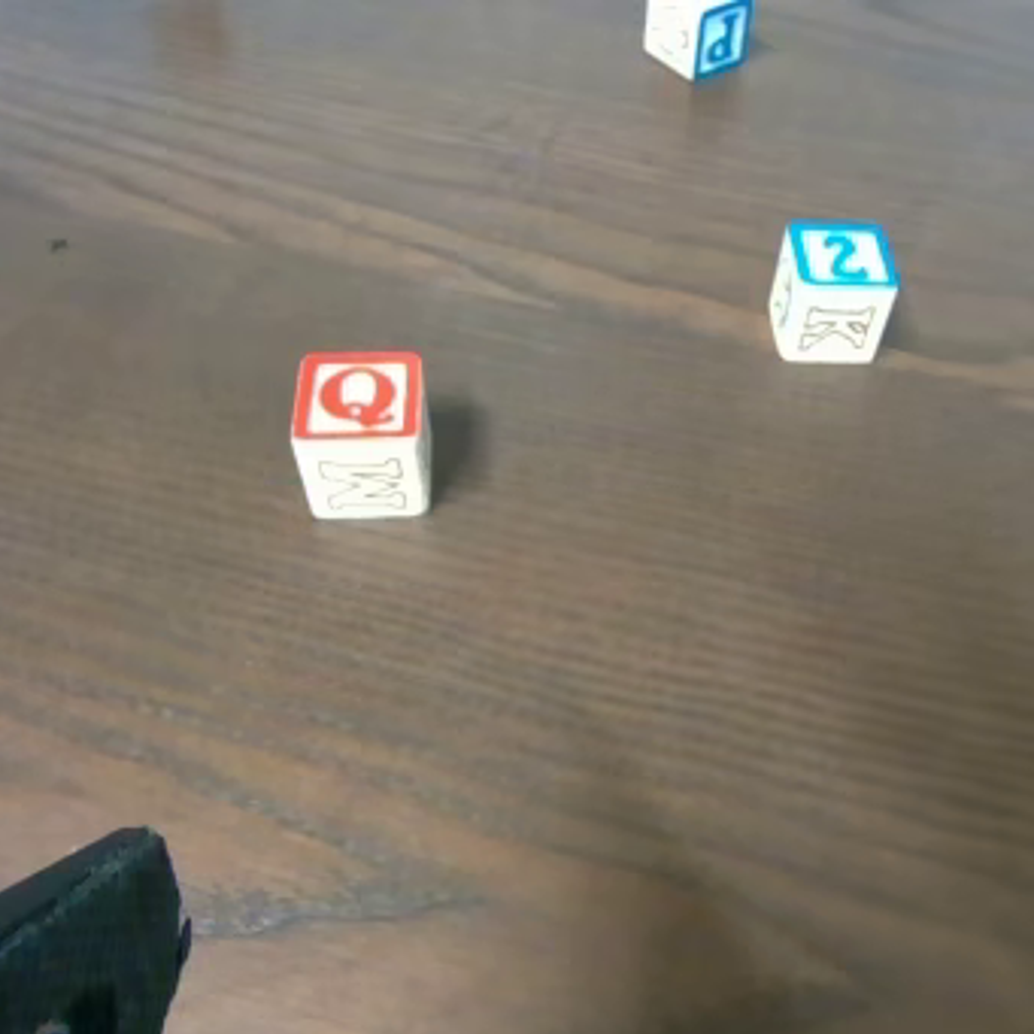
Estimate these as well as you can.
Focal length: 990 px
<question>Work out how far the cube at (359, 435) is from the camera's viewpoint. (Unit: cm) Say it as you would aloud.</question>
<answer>Twenty-three centimetres</answer>
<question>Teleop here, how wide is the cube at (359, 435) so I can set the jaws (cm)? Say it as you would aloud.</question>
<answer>Three centimetres</answer>
